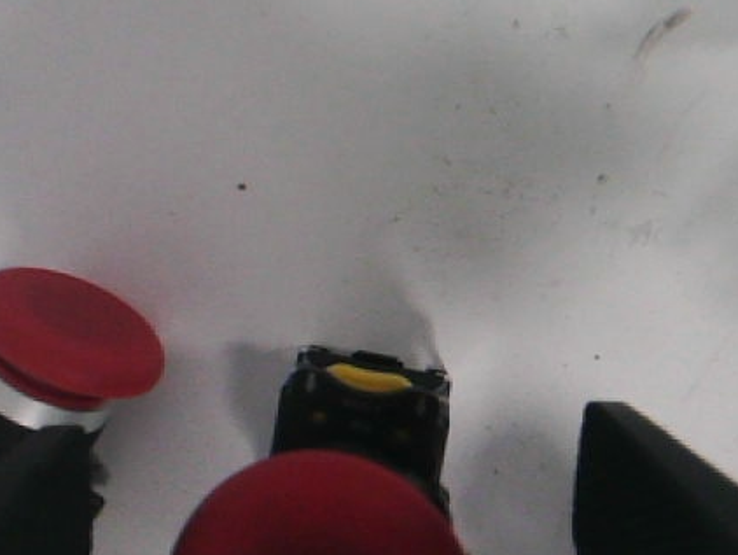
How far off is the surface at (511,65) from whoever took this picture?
About 17.1 cm
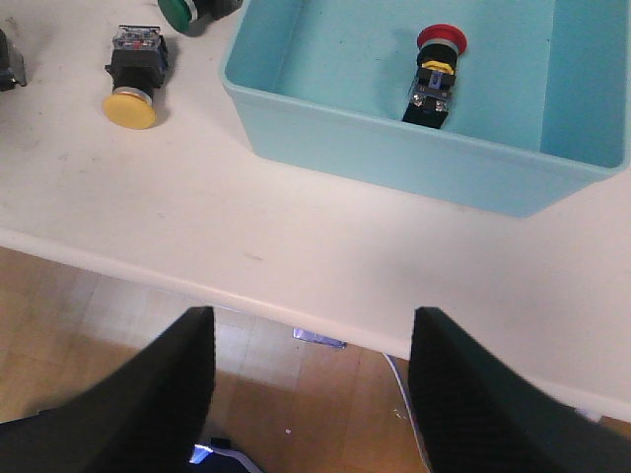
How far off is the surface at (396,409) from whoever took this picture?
About 108.7 cm
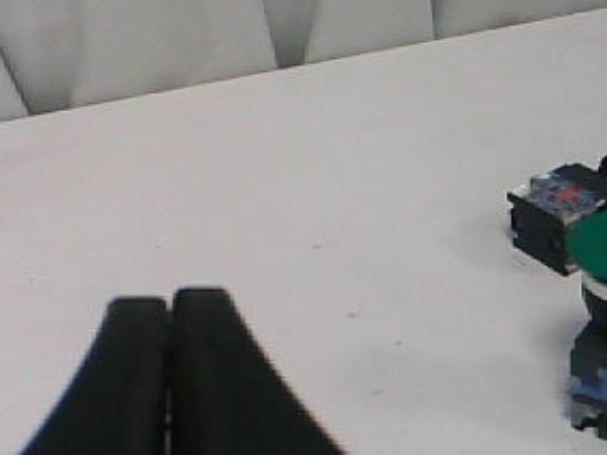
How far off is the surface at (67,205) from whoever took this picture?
About 57.7 cm
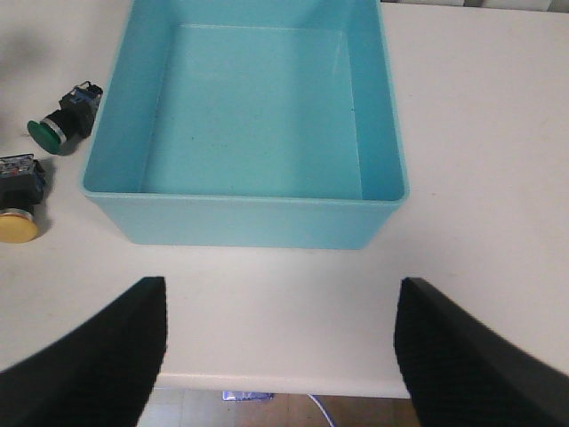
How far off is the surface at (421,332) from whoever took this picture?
About 10.0 cm
